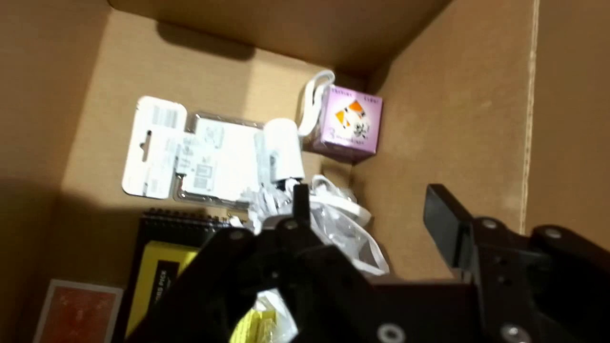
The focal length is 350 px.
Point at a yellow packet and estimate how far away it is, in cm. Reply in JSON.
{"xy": [149, 271], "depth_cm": 34.3}
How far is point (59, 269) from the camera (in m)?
0.345
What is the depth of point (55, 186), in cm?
34.9
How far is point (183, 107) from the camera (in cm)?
38.7
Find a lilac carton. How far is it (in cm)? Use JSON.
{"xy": [354, 118], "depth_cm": 36.2}
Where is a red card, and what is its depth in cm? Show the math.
Position in the image: (78, 314)
Endpoints: (41, 310), (115, 320)
Span in the image = √((115 − 41)² + (320 − 310)²) = 75 px
True span ≈ 6.9 cm
Depth = focal length × true span / span in the image = 350 × 6.9 / 75 = 32.2 cm
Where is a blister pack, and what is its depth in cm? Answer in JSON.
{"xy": [217, 156], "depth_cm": 37.9}
